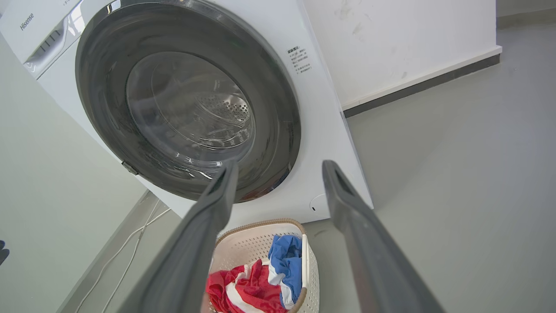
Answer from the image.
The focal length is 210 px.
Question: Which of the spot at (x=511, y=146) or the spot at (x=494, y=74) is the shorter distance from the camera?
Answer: the spot at (x=511, y=146)

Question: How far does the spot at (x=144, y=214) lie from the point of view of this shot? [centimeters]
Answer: 132.4 centimeters

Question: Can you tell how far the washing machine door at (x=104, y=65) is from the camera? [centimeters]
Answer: 40.9 centimeters

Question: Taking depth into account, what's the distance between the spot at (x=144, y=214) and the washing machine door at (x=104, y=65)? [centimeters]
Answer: 116.8 centimeters

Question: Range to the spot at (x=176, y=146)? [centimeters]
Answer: 59.0 centimeters

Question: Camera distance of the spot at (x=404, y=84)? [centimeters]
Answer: 94.4 centimeters

